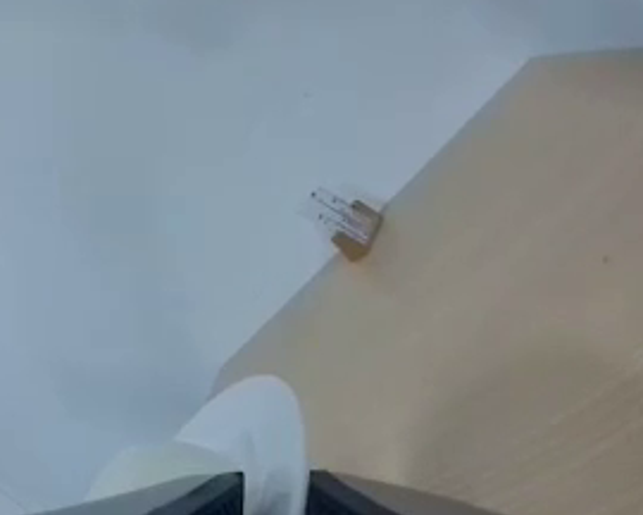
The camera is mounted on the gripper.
1. what is distance of the point at (515, 358) to the camera
A. 48 cm
B. 22 cm
B
2. The point at (558, 497) — depth?
A. 4 cm
B. 9 cm
C. 6 cm
D. 14 cm
D
3. Find the depth of the point at (363, 361).
A. 19 cm
B. 39 cm
B
4. Compute the norm of the vector from the point at (363, 361) to the point at (515, 358).
A. 19 cm
B. 10 cm
A
